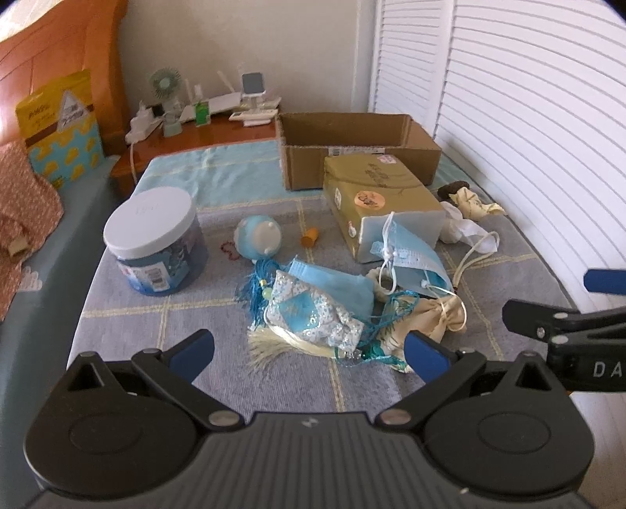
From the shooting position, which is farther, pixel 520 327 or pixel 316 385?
pixel 316 385

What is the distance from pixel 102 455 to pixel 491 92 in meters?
0.556

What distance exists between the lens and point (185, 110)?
32.10 inches

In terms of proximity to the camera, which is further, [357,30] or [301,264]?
[357,30]

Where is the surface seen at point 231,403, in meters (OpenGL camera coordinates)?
(-0.058, -0.105, -0.195)

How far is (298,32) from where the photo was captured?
0.754 meters

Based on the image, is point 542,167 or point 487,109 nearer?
point 542,167

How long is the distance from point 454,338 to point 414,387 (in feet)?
0.199

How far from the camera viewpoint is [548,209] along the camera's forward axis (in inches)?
11.51

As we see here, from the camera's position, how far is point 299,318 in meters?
0.215

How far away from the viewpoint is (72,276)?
0.468 meters

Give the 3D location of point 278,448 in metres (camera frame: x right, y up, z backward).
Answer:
(-0.006, -0.037, -0.050)

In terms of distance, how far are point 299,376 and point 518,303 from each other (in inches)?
6.35

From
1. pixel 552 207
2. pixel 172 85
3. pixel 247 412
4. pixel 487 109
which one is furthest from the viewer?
pixel 172 85

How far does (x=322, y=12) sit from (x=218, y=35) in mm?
358

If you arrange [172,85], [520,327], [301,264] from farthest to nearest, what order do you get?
[172,85], [301,264], [520,327]

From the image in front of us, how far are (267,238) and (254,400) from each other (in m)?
0.145

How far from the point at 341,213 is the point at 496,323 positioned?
0.199 metres

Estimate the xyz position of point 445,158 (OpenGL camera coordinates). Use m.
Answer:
(0.257, 0.198, -0.484)

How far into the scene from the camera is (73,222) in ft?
1.610

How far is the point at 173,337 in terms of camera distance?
234 millimetres

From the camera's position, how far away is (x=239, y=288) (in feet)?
0.898

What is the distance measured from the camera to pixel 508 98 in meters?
0.312
